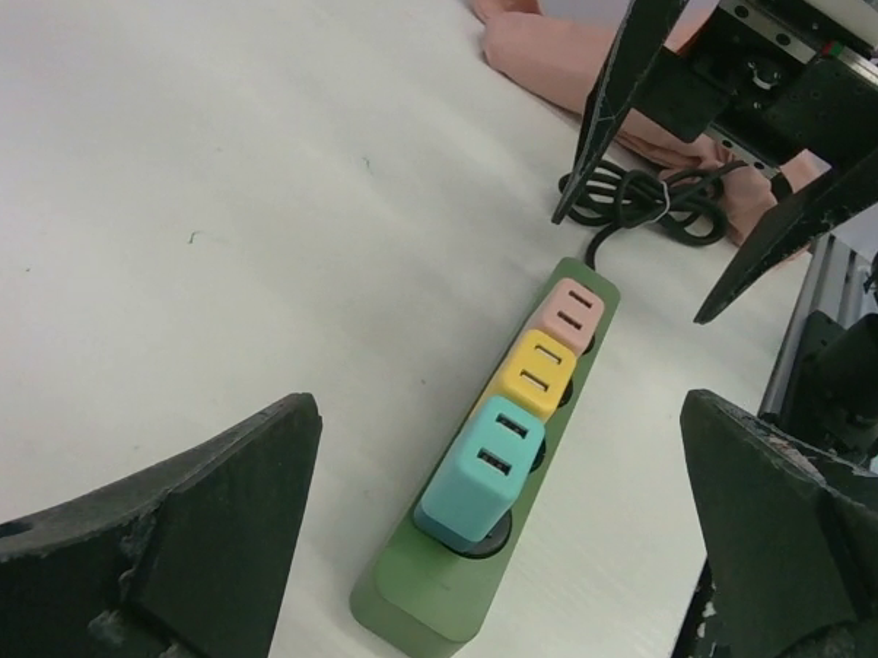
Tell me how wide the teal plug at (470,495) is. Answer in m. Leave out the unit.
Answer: 0.028
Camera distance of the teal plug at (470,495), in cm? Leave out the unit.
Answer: 21.1
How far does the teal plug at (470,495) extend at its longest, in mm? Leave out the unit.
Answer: 57
